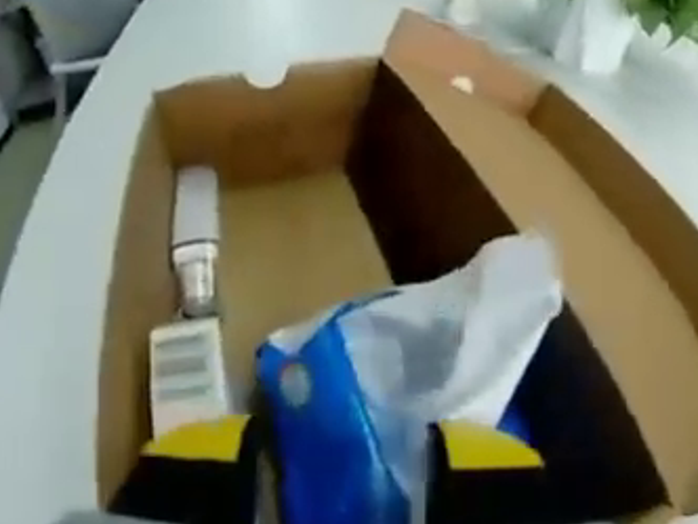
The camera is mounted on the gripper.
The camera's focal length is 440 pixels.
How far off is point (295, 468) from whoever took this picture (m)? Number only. 0.150
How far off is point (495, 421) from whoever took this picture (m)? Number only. 0.123
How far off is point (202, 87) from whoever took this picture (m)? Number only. 0.250
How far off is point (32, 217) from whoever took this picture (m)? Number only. 0.296
